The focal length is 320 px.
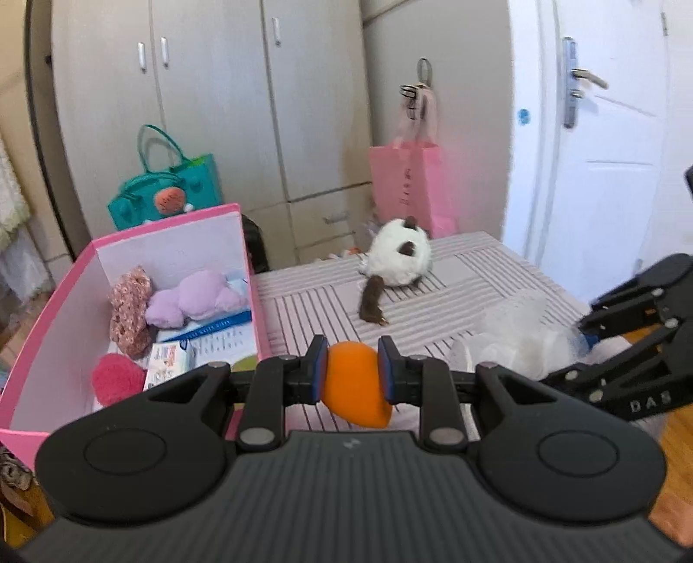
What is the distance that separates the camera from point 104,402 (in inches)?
8.36

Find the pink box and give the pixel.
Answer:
[254,303]

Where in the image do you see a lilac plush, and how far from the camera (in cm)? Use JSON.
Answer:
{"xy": [195, 299], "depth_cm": 30.4}

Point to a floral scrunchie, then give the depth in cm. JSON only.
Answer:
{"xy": [128, 308], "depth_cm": 26.5}

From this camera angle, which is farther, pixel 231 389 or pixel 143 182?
pixel 143 182

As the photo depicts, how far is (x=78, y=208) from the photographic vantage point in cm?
80.0

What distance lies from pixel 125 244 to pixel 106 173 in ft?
2.29

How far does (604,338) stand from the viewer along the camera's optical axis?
16.1cm

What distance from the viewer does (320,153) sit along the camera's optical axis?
1075 millimetres

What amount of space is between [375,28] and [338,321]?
41.70 inches

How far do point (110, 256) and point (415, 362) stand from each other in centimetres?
38.7

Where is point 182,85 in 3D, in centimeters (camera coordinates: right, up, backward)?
(-50.1, 54.5, -76.3)

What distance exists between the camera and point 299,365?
11.7 cm

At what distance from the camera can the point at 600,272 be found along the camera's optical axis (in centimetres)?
89.2

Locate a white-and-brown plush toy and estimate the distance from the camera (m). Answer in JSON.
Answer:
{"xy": [401, 260], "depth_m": 0.351}

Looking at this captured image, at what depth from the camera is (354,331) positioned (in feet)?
1.07

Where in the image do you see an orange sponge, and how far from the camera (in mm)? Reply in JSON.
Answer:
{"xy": [355, 386], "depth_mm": 132}

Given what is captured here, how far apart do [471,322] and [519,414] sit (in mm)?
276

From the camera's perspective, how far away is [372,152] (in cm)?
96.3

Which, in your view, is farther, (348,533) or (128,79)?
(128,79)

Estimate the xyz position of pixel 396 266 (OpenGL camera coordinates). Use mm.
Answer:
(51, 0, -354)

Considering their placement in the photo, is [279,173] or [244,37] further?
[279,173]
